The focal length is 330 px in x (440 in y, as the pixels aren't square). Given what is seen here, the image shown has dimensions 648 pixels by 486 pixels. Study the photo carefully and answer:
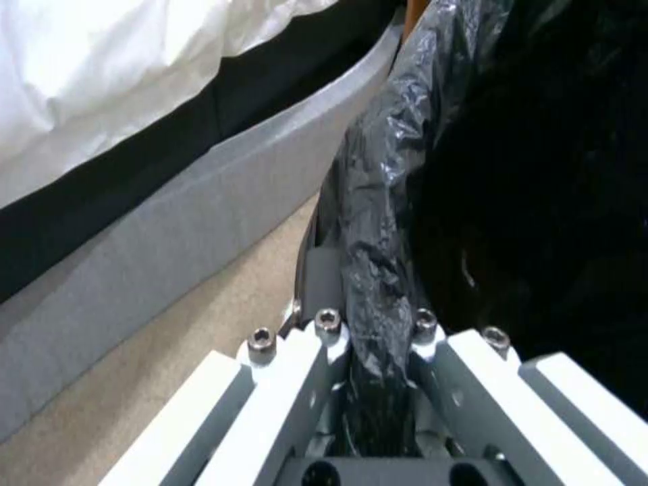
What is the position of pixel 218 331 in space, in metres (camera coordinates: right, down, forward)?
(-0.185, 0.117, 0.575)

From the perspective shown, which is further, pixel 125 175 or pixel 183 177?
pixel 183 177

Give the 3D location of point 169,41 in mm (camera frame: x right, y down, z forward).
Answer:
(-173, -169, 367)

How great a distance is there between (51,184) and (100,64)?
114 mm

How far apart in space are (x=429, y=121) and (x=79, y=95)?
13.05 inches

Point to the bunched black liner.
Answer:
(377,271)

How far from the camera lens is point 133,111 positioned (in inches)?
14.55

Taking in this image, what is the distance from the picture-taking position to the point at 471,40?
13.8 cm

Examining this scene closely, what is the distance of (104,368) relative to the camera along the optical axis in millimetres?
517

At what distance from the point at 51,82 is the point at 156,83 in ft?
0.36

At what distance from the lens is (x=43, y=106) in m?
0.28

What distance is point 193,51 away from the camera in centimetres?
40.3

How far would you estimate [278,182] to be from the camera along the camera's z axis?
0.68m

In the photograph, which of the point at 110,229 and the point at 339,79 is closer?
the point at 110,229

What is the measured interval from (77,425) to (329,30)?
2.291 feet

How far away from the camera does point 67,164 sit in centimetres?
33.3

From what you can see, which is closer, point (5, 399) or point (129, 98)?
point (129, 98)

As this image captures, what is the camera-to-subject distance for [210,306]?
60.4 centimetres
